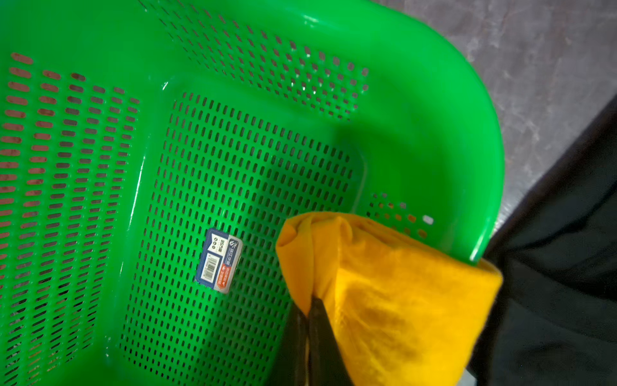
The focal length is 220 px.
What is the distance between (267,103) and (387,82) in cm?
11.6

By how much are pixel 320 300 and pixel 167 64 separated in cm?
20.7

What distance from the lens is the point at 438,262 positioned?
0.302 feet

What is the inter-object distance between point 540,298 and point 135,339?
1.228 ft

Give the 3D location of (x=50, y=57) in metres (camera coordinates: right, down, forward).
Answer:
(-0.146, -0.071, 0.124)

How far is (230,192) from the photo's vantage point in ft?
0.659

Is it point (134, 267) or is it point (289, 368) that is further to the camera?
point (134, 267)

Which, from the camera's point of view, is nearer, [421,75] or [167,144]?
[421,75]

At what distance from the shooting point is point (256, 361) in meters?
0.218

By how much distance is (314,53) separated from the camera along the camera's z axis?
0.340 ft

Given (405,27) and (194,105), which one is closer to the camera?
(405,27)

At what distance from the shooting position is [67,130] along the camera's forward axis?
0.151m

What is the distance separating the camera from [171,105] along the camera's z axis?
20.0cm

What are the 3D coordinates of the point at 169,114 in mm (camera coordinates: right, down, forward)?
(-126, -65, 202)

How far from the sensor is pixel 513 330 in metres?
0.159

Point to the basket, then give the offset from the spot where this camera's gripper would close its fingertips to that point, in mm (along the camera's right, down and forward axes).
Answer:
(234, 160), offset (-65, -76, 105)

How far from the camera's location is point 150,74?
179mm
